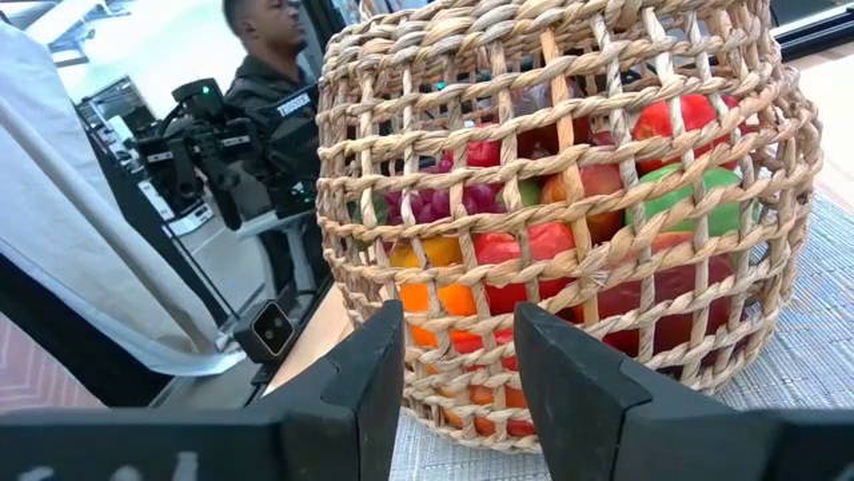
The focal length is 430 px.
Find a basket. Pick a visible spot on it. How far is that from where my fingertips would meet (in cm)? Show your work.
Where the fingertips would meet: pixel (467, 317), depth ~ 10.9 cm
Basket: pixel (645, 86), depth ~ 17.0 cm
Forward = object depth - fingertip depth = 17.0 - 10.9 = 6.1 cm
Right of the fingertips ~ 7.7 cm
Down from the fingertips ~ -8.1 cm
Straight-line distance = sqrt(forward**2 + right**2 + down**2) = sqrt(6.1**2 + 7.7**2 + (-8.1)**2) = 12.7 cm
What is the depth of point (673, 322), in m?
0.197
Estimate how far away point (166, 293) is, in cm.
210.2
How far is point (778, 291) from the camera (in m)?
0.211
